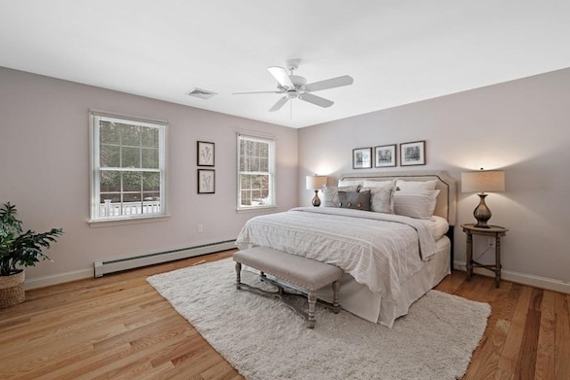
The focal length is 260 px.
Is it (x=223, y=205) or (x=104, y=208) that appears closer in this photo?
(x=104, y=208)

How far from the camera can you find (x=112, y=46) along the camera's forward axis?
2.42 meters

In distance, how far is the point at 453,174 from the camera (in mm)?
3815

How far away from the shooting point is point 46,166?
122 inches

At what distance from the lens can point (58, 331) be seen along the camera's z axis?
221 cm

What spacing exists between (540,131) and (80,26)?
4.80m

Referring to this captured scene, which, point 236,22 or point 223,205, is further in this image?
point 223,205

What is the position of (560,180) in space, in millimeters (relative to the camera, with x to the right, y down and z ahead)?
(3086, -111, 3007)

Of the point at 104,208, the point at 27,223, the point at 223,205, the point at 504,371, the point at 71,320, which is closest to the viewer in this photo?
the point at 504,371

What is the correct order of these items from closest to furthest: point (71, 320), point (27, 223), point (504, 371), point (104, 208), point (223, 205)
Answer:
point (504, 371)
point (71, 320)
point (27, 223)
point (104, 208)
point (223, 205)

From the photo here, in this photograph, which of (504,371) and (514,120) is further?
(514,120)

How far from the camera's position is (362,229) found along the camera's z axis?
263cm

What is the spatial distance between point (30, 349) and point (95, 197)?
1.94 meters

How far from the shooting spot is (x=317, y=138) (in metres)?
5.68

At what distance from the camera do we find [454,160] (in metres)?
3.80

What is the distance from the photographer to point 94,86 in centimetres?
342

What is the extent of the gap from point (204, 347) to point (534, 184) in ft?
13.0

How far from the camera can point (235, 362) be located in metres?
1.84

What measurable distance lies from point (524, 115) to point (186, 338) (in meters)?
4.37

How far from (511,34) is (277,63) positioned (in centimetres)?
207

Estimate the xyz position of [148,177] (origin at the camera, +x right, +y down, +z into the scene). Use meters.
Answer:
(-2.08, -0.19, 3.97)

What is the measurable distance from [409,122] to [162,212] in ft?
13.6

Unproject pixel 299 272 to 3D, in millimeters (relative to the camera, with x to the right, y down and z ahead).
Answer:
(123, 712, 2299)
